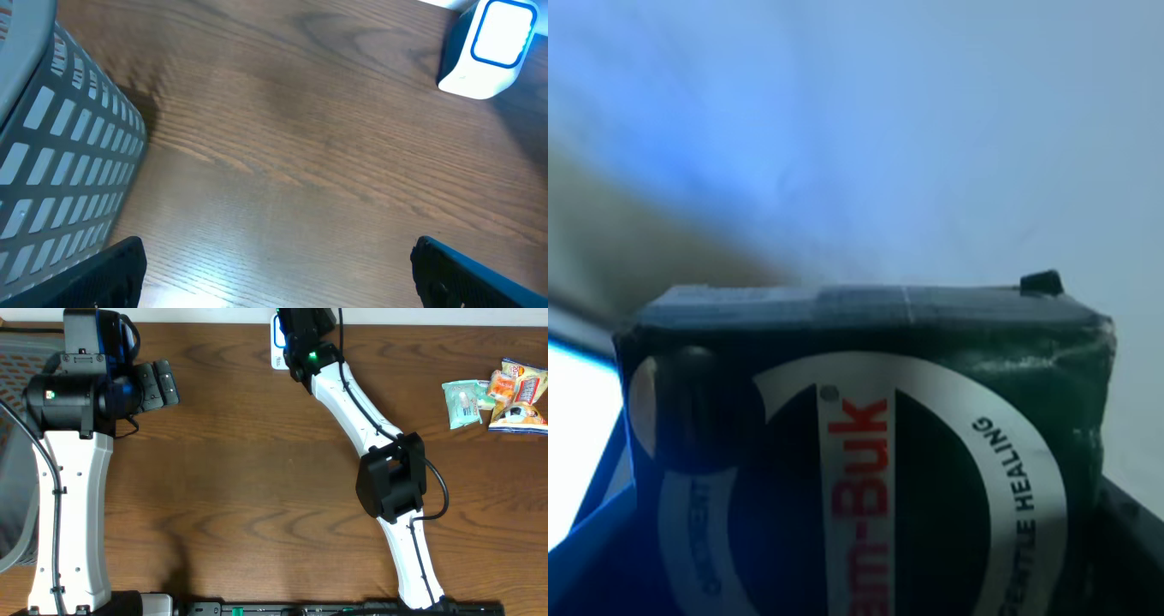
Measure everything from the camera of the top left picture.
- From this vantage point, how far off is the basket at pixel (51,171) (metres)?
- roughly 0.196m
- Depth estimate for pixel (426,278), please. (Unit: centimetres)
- roughly 8.4cm
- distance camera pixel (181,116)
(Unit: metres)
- roughly 0.416m
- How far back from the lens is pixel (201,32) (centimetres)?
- roughly 43.8cm
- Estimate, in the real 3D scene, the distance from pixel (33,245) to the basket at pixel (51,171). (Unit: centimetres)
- roughly 6.0cm
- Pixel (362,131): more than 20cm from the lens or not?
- yep
